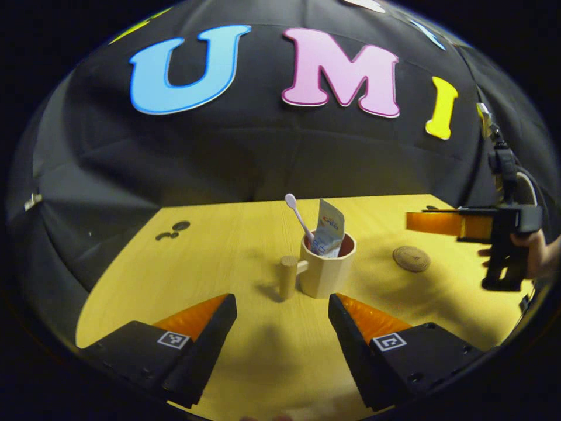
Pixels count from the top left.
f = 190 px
Estimate how far from the lens pixel <172, 121> is. Report lengths in metres.
Answer: It's 0.330 m away.
I want to know how far pixel <204, 227> is from the camera. Report lengths in metres.
Answer: That's 0.444 m.
How far into the scene is pixel <433, 195>, counting from the camera in metres?
Answer: Somewhere near 0.559 m.
camera distance: pixel <267, 73> less than pixel <269, 334>?
Answer: No
Compared with pixel <259, 306>, is pixel <245, 334> closer to the camera?
Answer: Yes
